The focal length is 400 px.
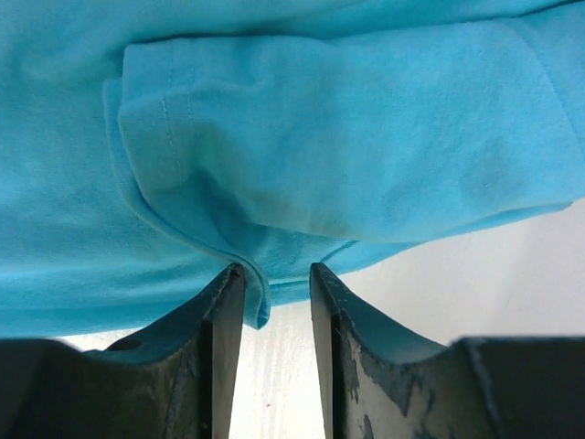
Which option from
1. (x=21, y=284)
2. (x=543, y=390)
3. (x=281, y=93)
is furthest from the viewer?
(x=21, y=284)

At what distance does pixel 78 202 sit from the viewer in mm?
138

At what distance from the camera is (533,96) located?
0.137 metres

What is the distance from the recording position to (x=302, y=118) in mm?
131

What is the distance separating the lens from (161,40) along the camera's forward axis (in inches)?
4.92

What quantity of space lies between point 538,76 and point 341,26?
0.069 metres

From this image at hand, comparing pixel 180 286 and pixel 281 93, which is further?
pixel 180 286

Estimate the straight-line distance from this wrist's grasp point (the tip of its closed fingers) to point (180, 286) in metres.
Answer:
0.042

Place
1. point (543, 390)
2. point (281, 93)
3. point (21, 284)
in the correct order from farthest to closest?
point (21, 284) → point (281, 93) → point (543, 390)

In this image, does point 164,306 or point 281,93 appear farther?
point 164,306

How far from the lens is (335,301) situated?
10.2cm

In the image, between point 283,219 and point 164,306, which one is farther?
point 164,306

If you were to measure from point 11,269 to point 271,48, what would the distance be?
0.123m

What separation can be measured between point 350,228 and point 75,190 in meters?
0.099

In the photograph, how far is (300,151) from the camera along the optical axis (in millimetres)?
133

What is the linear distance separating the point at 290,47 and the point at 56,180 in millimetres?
91

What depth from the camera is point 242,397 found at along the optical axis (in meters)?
0.199

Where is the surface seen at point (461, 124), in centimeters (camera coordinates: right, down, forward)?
(5.7, -3.2, 13.6)

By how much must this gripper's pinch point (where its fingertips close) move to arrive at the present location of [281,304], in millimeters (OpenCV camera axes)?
(1, 17, 26)

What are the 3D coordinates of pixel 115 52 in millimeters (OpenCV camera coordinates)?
(-56, -53, 123)

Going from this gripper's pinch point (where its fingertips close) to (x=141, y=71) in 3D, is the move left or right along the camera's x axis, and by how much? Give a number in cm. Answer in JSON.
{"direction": "left", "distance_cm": 4.2}

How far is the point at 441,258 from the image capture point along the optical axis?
7.42 inches

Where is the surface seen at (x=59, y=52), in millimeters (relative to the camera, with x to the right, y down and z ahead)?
(-72, -52, 120)

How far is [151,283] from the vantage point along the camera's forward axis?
6.23 inches

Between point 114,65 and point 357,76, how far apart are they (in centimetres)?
7.9

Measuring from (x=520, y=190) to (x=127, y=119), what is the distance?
140 millimetres

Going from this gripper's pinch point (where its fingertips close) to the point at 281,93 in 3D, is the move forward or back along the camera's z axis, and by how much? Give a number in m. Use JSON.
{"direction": "back", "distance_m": 0.021}
